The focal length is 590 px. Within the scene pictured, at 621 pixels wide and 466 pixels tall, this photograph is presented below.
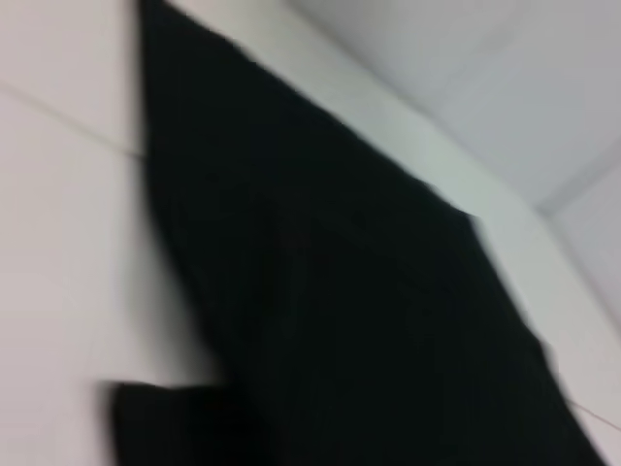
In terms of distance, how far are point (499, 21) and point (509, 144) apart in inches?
9.51

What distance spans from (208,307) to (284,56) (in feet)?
1.568

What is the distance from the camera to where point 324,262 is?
43.8 centimetres

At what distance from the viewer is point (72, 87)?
0.363 m

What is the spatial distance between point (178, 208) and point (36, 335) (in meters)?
0.131

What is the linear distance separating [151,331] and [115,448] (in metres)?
0.063

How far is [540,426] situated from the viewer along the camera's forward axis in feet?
1.722

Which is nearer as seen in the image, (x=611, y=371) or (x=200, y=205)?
(x=200, y=205)

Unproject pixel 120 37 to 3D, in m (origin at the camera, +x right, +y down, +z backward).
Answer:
(-0.138, -0.151, -0.450)

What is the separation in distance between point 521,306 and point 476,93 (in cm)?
44.6

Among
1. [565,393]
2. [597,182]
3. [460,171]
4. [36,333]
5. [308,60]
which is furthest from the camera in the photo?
[597,182]

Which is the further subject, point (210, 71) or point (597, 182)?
point (597, 182)

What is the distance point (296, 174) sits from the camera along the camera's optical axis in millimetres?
506

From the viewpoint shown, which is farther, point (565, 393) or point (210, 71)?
point (565, 393)

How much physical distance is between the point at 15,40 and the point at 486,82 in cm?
83.4

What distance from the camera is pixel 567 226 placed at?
115.1 centimetres

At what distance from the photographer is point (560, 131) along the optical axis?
1.097 meters

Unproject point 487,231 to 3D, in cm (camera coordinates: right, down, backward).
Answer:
(26.4, -0.8, -85.4)

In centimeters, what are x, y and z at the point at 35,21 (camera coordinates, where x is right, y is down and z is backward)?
(-17.2, -13.8, -38.1)

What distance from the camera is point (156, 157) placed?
0.371m

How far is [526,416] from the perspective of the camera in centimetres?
51.8

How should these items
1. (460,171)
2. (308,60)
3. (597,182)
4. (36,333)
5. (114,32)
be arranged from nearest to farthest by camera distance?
(36,333), (114,32), (308,60), (460,171), (597,182)

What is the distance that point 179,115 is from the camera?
0.426 m
